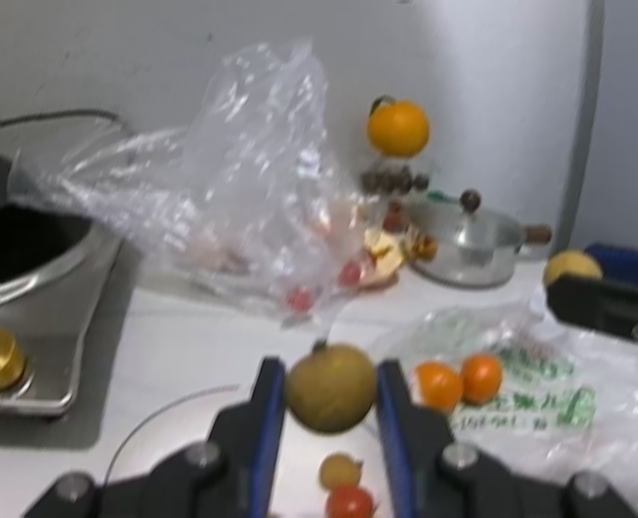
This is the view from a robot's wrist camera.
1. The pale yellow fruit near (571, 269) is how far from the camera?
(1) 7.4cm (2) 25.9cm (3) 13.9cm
3
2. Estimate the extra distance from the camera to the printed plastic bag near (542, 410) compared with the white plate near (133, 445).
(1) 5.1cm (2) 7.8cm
2
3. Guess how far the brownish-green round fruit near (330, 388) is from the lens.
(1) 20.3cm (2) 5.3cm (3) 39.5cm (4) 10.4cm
4
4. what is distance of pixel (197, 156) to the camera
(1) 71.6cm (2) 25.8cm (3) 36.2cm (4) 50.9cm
3
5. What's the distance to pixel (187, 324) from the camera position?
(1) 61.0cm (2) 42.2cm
2
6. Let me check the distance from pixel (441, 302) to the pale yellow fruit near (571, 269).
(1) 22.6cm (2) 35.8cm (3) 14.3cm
2
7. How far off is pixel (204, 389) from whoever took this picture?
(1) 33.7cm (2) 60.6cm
1
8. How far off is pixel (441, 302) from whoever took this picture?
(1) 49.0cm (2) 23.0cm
1
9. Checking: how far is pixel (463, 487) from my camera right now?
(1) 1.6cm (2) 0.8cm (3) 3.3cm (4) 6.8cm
4
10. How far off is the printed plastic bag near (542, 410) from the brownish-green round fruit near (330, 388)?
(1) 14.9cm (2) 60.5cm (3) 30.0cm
3
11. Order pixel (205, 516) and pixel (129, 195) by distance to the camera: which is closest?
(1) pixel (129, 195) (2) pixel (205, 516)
2
